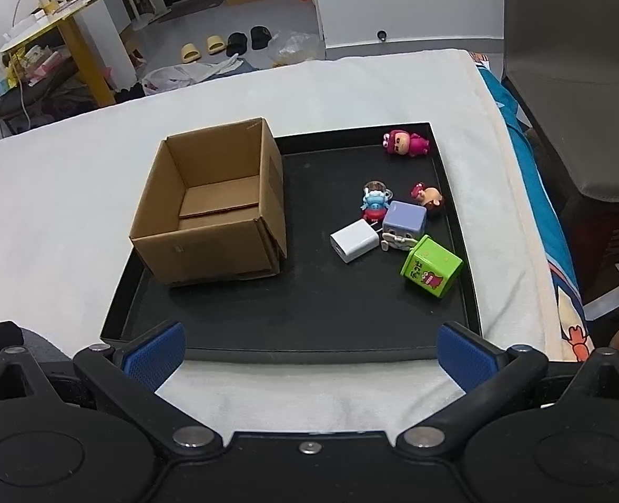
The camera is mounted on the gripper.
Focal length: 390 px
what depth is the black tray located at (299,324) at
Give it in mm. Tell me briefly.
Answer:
Roughly 409 millimeters from the viewpoint.
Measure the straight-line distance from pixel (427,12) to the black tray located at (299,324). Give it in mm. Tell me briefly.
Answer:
It comes to 1527 millimeters.
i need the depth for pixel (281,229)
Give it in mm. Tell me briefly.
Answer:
The camera is 443 millimeters from pixel (281,229).
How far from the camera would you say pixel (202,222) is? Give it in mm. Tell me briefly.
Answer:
Estimated at 510 millimeters.
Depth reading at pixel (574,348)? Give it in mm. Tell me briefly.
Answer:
I'd say 324 millimeters.
